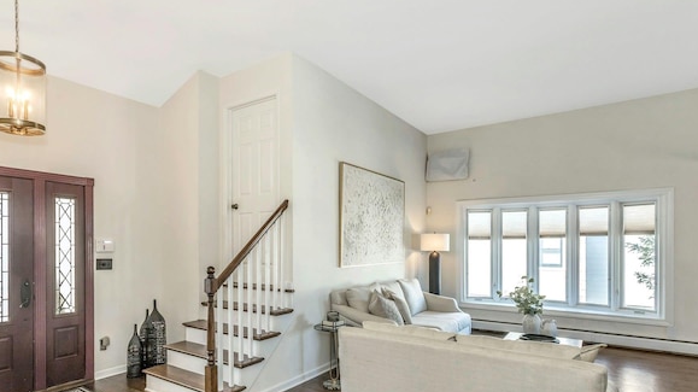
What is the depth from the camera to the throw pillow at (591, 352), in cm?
196.1
